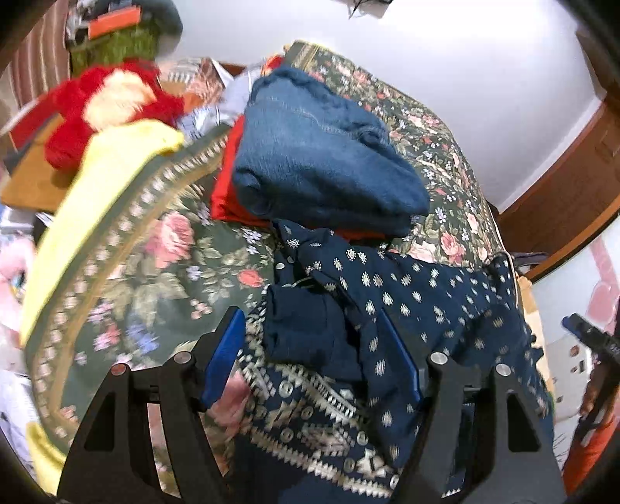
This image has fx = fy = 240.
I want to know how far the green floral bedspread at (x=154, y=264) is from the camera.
170 mm

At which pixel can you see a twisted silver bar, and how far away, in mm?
not in this picture

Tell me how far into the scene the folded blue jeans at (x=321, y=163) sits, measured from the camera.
220 mm

